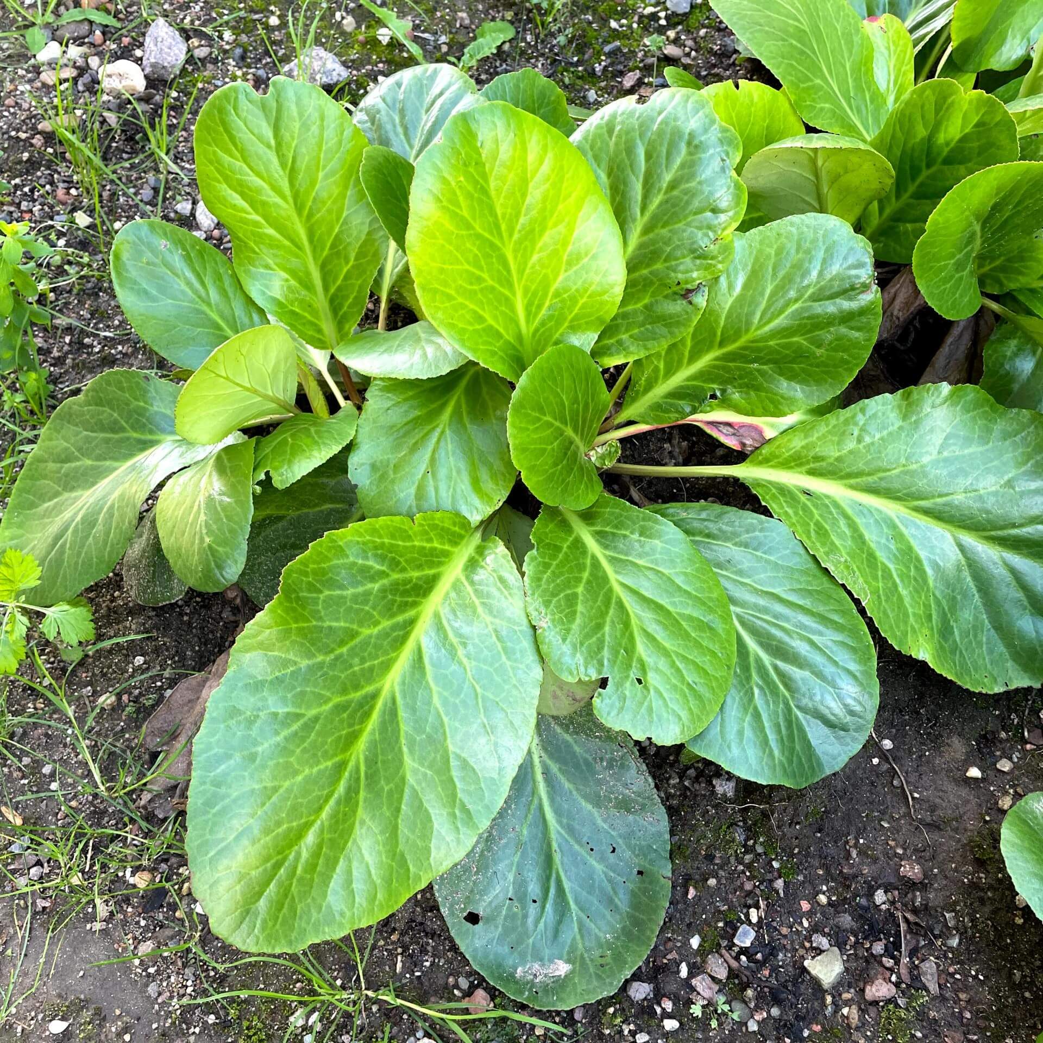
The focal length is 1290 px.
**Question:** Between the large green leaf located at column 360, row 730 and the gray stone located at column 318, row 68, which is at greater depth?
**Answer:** The gray stone lies farther out.

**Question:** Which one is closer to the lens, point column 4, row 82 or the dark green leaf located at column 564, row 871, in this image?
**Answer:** It's the dark green leaf located at column 564, row 871.

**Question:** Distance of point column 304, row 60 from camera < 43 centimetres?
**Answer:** no

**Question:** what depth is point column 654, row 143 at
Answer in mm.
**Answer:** Close to 588 millimetres.

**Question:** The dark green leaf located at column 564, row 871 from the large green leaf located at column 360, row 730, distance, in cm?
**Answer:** Close to 13.6 centimetres.

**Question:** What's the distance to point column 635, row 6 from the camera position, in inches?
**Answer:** Looks like 32.4 inches.

